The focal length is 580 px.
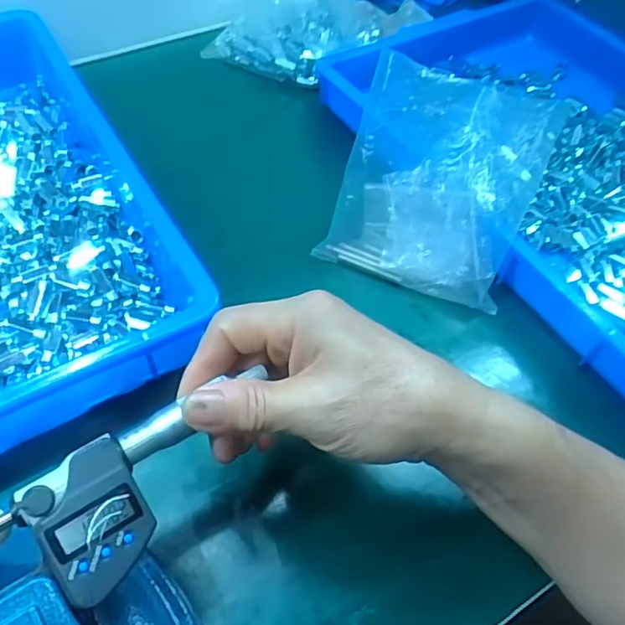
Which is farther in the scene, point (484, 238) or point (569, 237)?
point (569, 237)

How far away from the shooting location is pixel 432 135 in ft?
1.31

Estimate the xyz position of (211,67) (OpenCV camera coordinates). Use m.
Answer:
(-0.100, -0.243, 0.578)

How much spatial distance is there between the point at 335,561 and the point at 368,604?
2.7 cm

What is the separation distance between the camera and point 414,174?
40.6 centimetres

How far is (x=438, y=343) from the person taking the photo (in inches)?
15.75

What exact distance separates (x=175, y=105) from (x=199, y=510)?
1.378ft

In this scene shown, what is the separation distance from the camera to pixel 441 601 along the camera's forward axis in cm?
31.0

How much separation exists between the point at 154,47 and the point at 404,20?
24.7cm

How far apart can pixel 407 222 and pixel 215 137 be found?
263mm

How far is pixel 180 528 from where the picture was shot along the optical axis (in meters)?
0.32

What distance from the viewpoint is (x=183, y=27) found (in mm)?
584

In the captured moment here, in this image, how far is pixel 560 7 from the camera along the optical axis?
590mm

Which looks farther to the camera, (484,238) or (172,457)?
(484,238)

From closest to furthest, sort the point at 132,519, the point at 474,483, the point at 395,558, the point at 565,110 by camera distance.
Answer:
the point at 132,519
the point at 474,483
the point at 395,558
the point at 565,110

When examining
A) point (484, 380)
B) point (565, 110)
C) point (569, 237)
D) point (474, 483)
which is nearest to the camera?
point (474, 483)

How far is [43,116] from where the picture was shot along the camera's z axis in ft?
1.55

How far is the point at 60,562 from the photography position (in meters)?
0.23

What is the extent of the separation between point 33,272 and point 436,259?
273 mm

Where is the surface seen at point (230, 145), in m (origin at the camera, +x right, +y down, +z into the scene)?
(-0.082, -0.167, 0.582)

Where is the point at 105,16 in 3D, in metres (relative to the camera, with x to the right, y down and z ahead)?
(-0.206, -0.296, 0.581)

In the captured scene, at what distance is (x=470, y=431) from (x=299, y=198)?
350 millimetres
